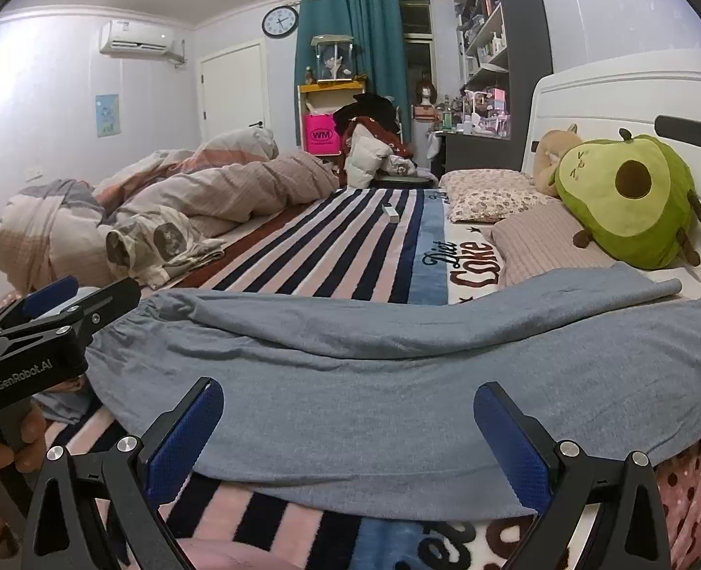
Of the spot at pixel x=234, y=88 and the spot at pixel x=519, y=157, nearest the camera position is the spot at pixel x=519, y=157.
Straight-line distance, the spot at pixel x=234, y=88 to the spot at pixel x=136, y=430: 362.1 centimetres.
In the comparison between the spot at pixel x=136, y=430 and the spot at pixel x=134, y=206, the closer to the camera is the spot at pixel x=136, y=430.
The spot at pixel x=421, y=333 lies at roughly 34.6 centimetres from the camera.
